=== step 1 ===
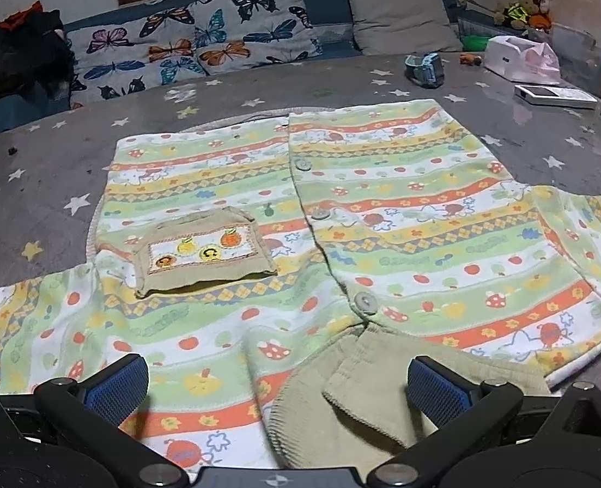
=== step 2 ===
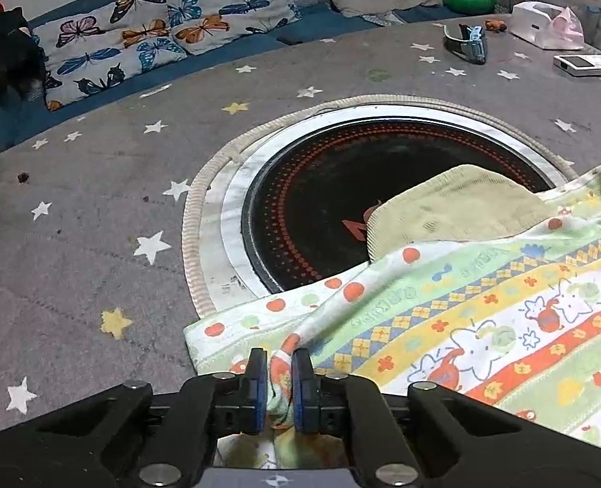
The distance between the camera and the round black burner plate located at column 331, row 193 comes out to 29cm.
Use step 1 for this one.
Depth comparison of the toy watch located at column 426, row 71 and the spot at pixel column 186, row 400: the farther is the toy watch located at column 426, row 71.
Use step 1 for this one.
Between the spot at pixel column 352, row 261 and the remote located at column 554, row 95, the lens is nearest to the spot at pixel column 352, row 261.
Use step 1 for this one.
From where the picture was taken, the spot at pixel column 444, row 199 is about 29cm away.
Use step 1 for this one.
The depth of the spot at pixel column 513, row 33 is 168cm.
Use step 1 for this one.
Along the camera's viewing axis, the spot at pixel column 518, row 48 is 52cm out.
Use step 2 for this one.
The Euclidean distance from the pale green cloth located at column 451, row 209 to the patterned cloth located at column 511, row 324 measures 10cm.
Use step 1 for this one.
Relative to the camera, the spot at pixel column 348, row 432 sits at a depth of 14cm.
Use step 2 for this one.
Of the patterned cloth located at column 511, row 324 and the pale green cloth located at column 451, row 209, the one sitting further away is the pale green cloth.
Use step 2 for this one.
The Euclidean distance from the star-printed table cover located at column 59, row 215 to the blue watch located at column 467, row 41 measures 49cm.
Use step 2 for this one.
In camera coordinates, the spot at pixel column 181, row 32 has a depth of 151cm.
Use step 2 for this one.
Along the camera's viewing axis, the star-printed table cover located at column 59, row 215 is 30cm out.
